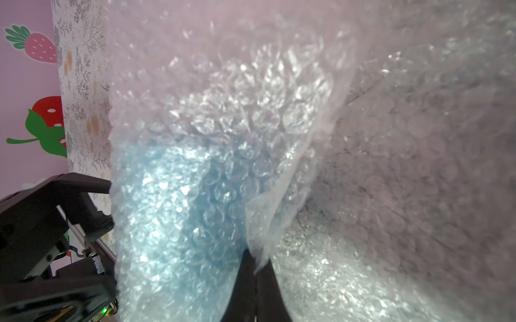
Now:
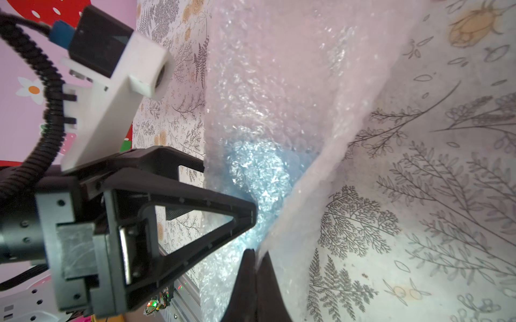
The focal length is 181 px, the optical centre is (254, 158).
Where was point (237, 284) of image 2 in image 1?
on the gripper
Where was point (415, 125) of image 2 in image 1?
[355, 108]
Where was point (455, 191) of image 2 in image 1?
[393, 187]
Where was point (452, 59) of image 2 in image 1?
[397, 21]
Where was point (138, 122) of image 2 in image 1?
[67, 103]
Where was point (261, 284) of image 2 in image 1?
on the gripper
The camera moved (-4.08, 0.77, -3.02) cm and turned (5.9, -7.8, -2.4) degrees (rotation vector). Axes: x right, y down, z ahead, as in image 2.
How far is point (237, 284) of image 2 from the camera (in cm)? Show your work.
Match in image 1: it moves with the camera, so can't triangulate
Estimated depth ≈ 7.1 cm
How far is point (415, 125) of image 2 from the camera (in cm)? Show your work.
Match in image 1: (355, 108)
Lens distortion: small
Without the rotation = (355, 108) rotated by (-5.9, 7.8, 2.4) degrees = (389, 129)
Shift in x = 389 − 415 = -26 px
Pixels from centre = 389 − 254 = 135 px
Depth = (focal length × move right − pixels from centre × move ahead) ÷ shift = (181 × (-4.08) − 135 × (-3.02)) ÷ (-26) = (-738.48 − (-407.7)) ÷ (-26) = -330.78 ÷ (-26) = 12.7 cm
